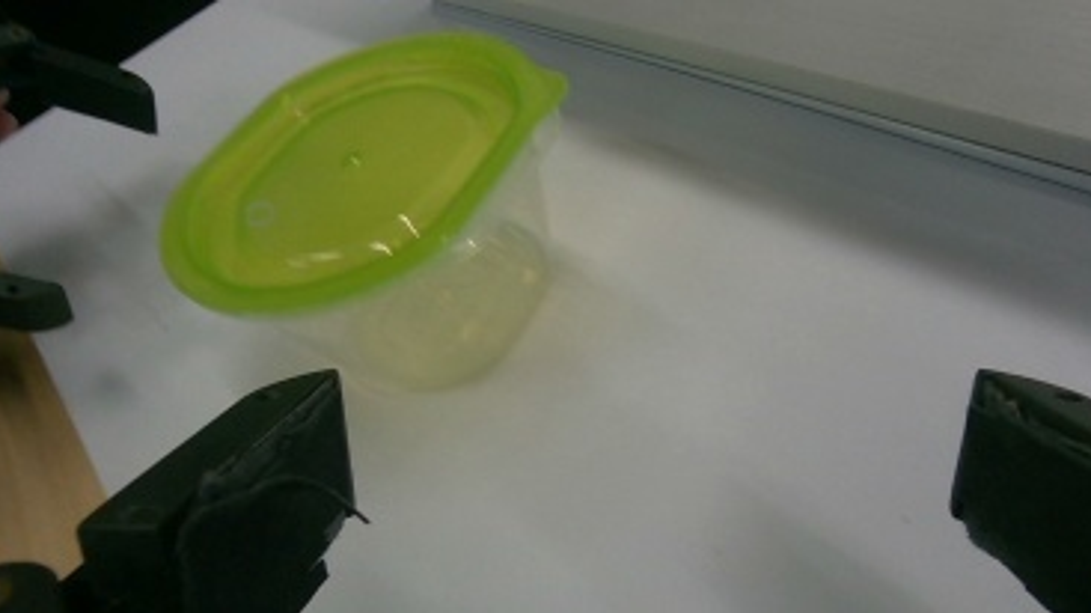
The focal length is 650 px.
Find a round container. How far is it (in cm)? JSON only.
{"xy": [355, 224], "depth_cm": 15.3}
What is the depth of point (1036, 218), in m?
0.173
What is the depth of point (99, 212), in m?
0.311
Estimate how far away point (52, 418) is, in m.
0.238
